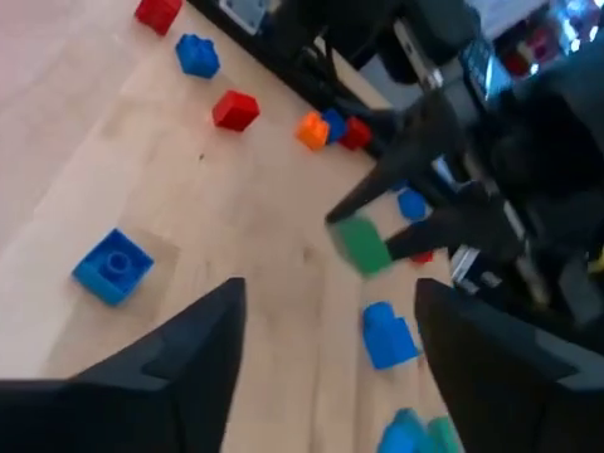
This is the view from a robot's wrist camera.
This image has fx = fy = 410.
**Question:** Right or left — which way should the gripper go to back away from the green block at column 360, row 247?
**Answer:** left

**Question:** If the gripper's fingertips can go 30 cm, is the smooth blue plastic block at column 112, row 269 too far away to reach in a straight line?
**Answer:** No

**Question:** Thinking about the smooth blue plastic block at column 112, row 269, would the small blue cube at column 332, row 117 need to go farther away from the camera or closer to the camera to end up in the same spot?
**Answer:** closer

